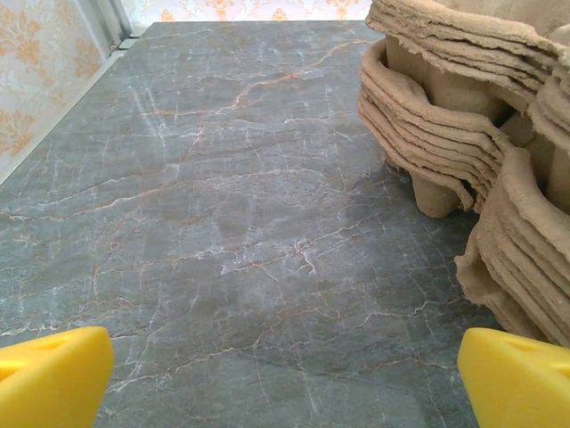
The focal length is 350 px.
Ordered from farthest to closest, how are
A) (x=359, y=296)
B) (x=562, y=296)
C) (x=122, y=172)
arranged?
1. (x=122, y=172)
2. (x=359, y=296)
3. (x=562, y=296)

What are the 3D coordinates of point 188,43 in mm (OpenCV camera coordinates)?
(-99, -184, 373)

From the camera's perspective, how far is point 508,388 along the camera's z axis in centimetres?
7.5

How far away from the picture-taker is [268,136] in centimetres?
26.0

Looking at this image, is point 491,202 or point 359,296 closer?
point 491,202

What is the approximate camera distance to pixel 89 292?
0.189m

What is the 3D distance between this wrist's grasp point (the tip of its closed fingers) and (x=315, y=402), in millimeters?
70

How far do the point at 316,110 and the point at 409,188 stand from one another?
103 mm

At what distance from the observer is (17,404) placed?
62 mm

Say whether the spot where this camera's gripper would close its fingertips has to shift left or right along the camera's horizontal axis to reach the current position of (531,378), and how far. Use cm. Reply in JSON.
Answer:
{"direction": "right", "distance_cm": 4.8}

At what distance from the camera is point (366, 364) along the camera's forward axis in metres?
0.154

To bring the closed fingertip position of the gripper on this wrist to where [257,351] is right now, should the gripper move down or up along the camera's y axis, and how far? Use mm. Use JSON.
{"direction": "down", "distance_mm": 29}

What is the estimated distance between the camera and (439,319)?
16.4cm

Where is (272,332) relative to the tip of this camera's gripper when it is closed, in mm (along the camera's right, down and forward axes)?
(-5, 21, 74)

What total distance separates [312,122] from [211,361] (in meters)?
0.182

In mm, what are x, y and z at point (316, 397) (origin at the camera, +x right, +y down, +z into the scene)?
(15, 77, 148)

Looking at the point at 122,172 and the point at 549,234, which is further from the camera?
the point at 122,172

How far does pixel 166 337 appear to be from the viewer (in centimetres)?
17.0

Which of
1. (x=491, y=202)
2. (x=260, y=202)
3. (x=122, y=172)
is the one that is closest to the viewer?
(x=491, y=202)

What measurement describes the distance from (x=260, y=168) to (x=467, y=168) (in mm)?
131

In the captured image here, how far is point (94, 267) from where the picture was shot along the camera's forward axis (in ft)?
0.654

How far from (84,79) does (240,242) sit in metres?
0.359

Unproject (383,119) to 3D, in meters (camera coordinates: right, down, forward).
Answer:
(0.050, -0.046, 0.170)

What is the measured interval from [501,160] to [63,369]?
0.153 metres

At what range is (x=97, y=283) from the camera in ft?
0.634

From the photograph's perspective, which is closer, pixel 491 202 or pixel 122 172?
pixel 491 202

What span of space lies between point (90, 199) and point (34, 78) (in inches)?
8.74
